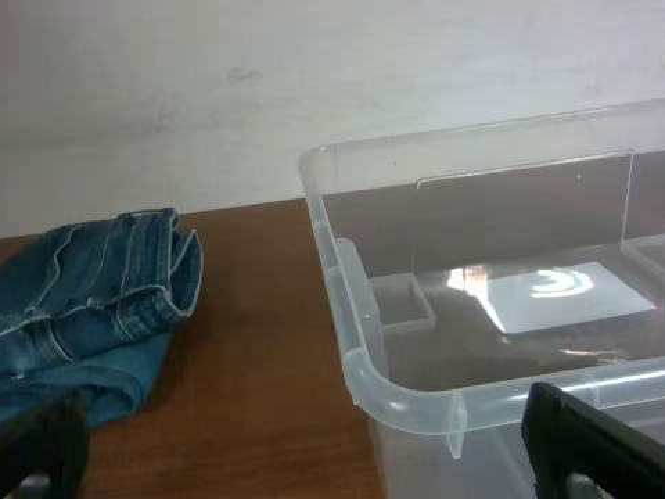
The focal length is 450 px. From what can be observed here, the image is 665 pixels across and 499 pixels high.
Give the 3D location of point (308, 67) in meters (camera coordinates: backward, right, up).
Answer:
(-0.542, -0.030, 0.220)

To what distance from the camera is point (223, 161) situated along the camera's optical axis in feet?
1.923

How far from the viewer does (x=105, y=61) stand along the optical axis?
0.511m

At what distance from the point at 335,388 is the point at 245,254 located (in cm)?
22.9

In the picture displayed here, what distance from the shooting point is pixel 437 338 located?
1.153 feet

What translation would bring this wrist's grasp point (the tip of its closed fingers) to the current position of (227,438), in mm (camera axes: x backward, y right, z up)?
(-195, -63, -90)

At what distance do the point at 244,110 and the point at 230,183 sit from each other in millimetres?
100

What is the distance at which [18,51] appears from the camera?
1.622 ft

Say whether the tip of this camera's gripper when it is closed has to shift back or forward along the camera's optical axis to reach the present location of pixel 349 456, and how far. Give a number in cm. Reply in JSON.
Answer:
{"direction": "forward", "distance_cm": 17.9}

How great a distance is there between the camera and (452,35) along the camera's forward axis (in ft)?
1.792

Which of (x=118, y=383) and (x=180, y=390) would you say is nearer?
(x=118, y=383)

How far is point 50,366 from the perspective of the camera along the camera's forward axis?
29.7 cm

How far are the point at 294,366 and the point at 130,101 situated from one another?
39.6 cm

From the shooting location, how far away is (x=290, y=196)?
0.623 meters

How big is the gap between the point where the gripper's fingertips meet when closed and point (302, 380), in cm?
24.6

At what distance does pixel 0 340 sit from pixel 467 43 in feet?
1.853

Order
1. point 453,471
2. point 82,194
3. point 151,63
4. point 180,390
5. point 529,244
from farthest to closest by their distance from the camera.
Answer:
1. point 82,194
2. point 151,63
3. point 529,244
4. point 180,390
5. point 453,471

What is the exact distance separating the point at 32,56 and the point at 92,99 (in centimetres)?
7.5

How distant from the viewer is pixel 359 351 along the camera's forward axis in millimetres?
160

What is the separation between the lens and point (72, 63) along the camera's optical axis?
1.665ft

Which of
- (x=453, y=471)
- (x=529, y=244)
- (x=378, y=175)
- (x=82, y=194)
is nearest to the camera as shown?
(x=453, y=471)

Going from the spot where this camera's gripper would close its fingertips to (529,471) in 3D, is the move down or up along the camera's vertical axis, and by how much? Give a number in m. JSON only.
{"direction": "down", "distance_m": 0.090}

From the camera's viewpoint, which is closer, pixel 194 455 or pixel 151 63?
pixel 194 455

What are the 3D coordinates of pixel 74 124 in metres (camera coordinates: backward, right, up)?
(-0.539, -0.321, 0.156)

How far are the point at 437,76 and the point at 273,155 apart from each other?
229 mm

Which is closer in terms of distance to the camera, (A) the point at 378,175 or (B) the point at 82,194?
(A) the point at 378,175

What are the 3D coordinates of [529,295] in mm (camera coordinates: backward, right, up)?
(-386, 166, -39)
